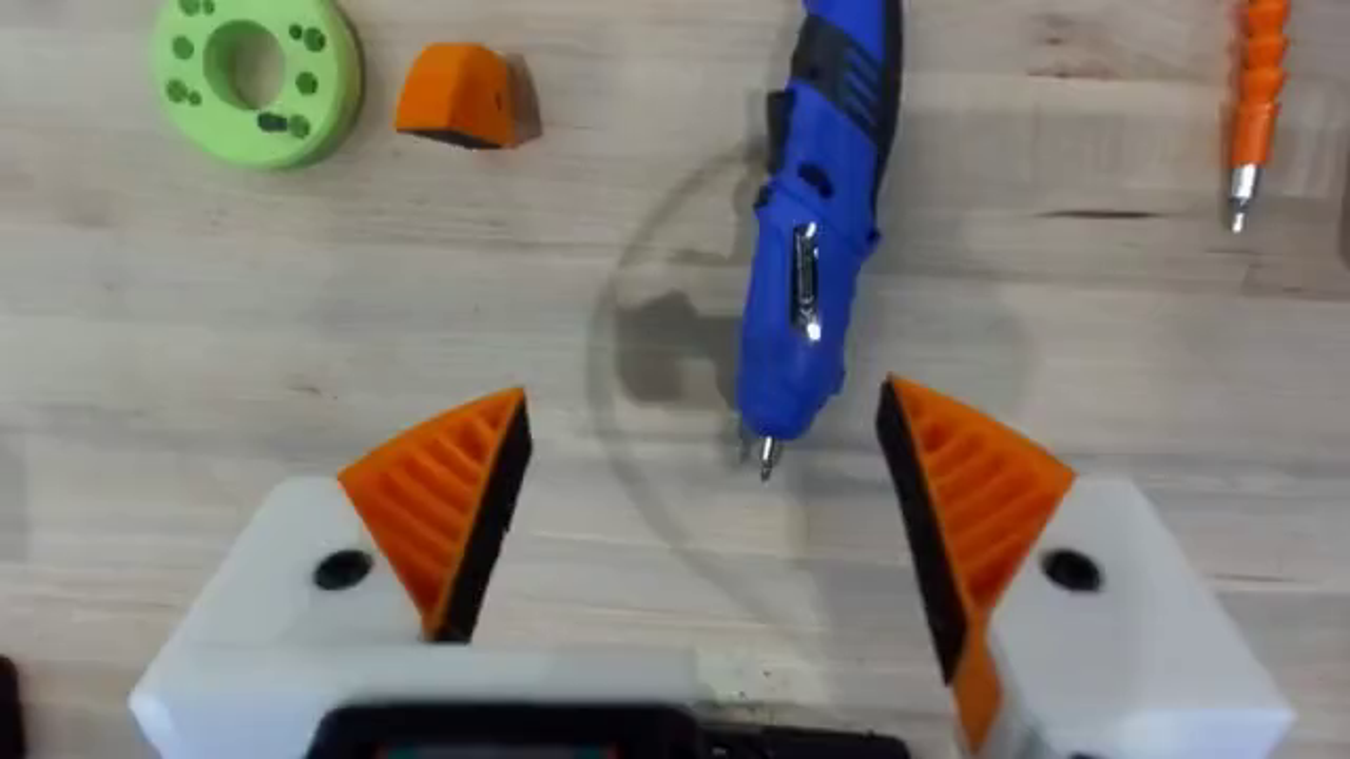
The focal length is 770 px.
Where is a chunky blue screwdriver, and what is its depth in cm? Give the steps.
Position in the image: (811, 201)
Endpoints: (755, 230), (874, 245)
Size in the image = sqrt((874 - 755)^2 + (245 - 230)^2) = 120 px
True size: about 5.1 cm
Depth = focal length * true size / size in the image = 770 * 5.1 / 120 = 32.7 cm
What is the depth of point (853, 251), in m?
0.33
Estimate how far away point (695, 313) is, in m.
0.37
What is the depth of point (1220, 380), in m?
0.36
